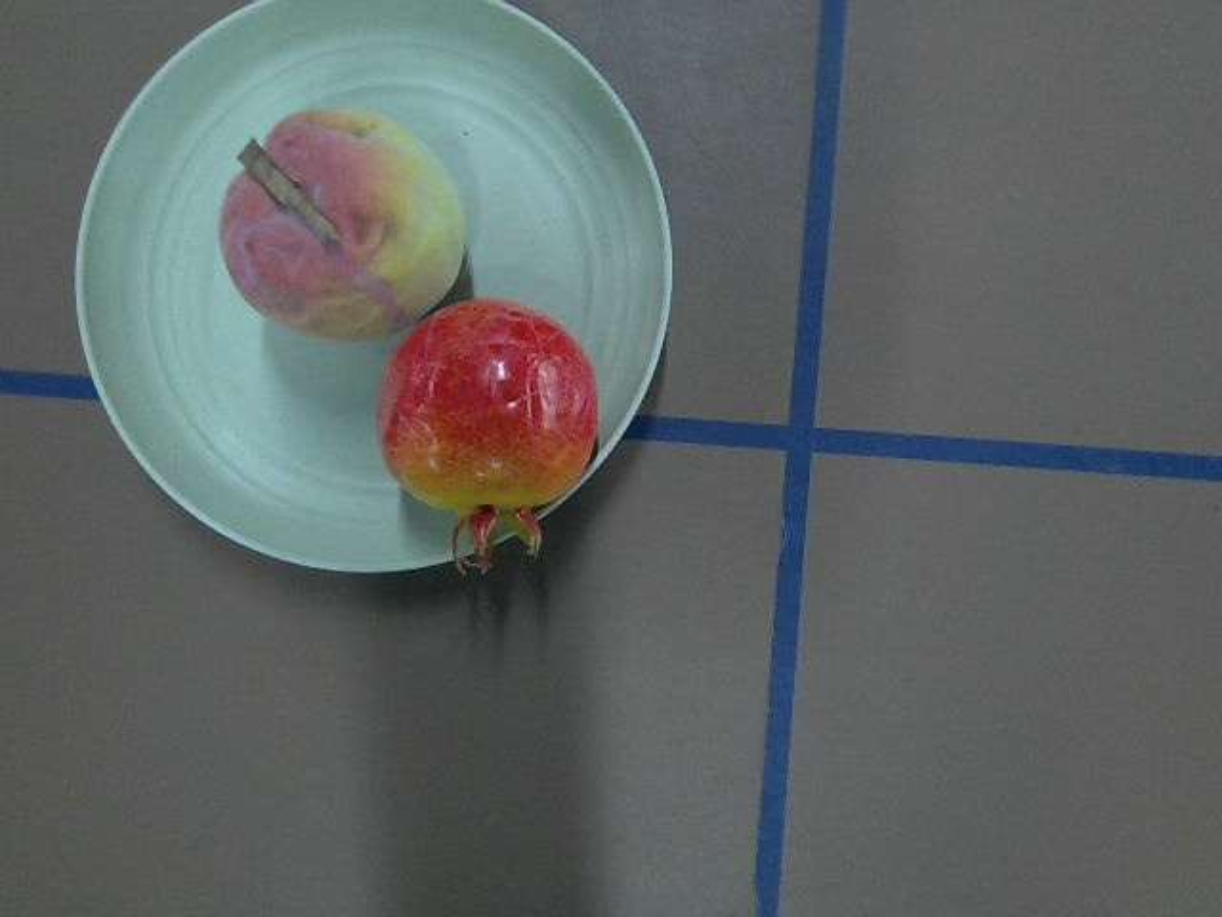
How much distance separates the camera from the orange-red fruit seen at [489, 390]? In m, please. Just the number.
0.285
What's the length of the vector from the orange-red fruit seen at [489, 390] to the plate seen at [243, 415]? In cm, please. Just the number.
13.2
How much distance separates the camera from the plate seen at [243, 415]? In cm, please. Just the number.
35.8
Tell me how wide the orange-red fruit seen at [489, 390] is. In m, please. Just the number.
0.078
